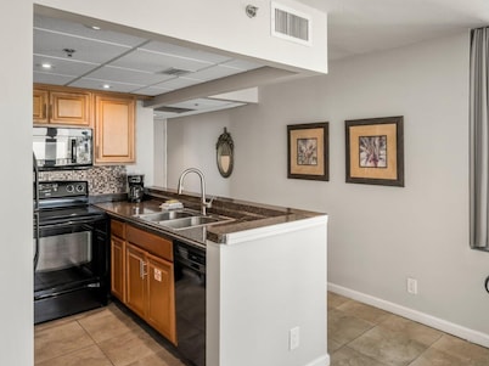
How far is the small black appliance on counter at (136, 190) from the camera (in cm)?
424.2
